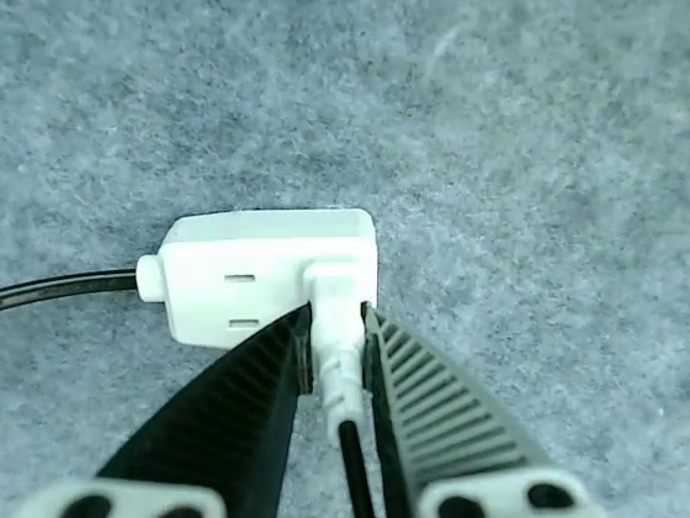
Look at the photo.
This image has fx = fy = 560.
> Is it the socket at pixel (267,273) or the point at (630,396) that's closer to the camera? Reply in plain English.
Of the socket at pixel (267,273) and the point at (630,396), nearest the camera position is the socket at pixel (267,273).
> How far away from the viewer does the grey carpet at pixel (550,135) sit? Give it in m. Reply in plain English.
The grey carpet at pixel (550,135) has a depth from the camera of 0.126 m.
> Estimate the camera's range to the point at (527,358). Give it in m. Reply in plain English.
Relative to the camera, the point at (527,358) sits at a depth of 0.154 m.
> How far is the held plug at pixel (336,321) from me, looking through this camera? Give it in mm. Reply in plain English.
Looking through the camera, the held plug at pixel (336,321) is about 120 mm away.
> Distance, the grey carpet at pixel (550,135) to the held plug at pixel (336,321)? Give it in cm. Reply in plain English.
The Euclidean distance from the grey carpet at pixel (550,135) to the held plug at pixel (336,321) measures 6.4 cm.
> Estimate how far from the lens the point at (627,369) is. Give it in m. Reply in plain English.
From where the picture was taken, the point at (627,369) is about 0.155 m away.
